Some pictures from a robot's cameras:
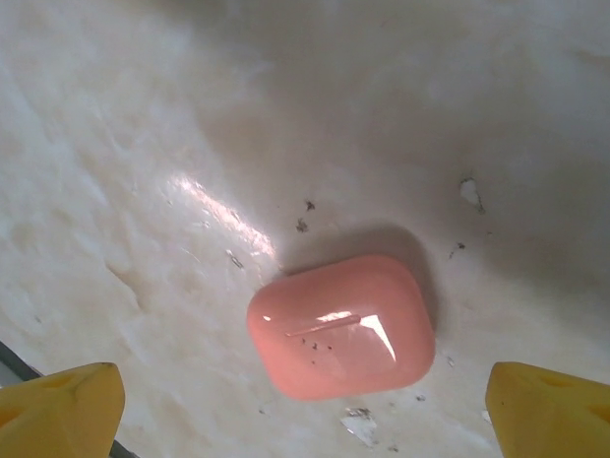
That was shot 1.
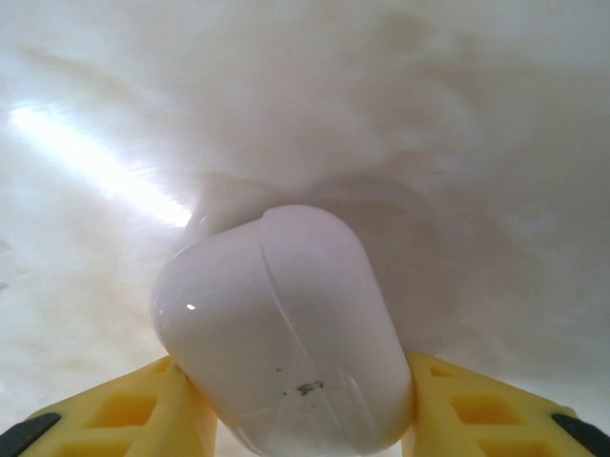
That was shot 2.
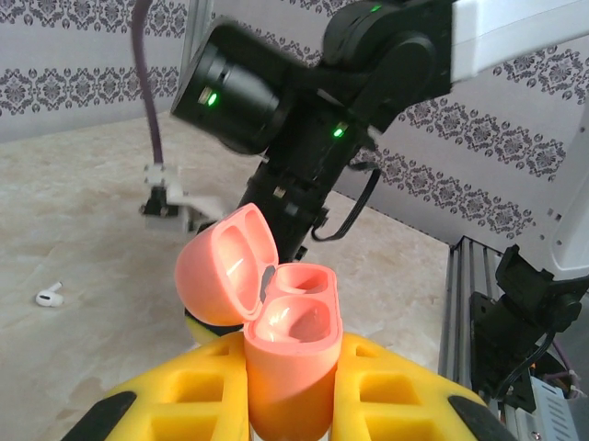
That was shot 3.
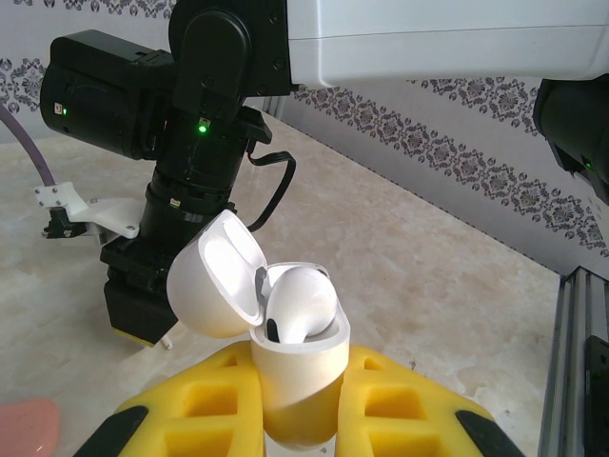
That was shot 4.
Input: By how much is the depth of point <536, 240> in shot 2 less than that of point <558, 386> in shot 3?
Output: 38.2 centimetres
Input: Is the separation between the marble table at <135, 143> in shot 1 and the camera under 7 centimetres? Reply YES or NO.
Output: NO
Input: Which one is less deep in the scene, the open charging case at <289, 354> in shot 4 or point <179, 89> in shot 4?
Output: The open charging case at <289, 354> in shot 4
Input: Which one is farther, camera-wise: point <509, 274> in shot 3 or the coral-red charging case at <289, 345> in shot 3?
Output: Point <509, 274> in shot 3
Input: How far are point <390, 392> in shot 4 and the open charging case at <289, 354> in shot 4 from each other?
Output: Roughly 2.0 centimetres
